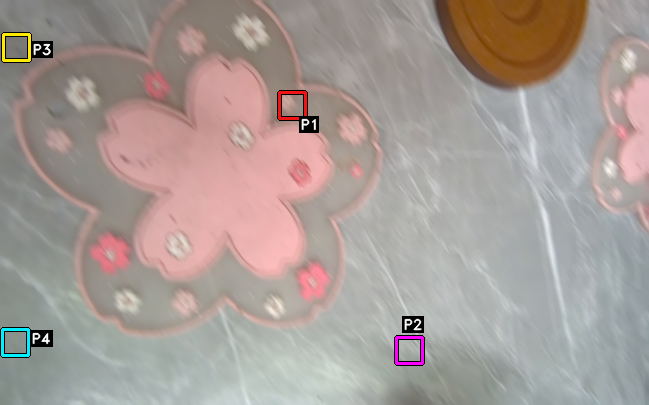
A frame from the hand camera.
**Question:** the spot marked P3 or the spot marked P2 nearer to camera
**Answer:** the spot marked P3

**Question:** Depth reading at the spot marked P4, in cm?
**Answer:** 17.0 cm

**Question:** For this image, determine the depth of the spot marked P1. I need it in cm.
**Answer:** 19.2 cm

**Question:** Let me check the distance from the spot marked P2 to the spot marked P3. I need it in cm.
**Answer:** 22.7 cm

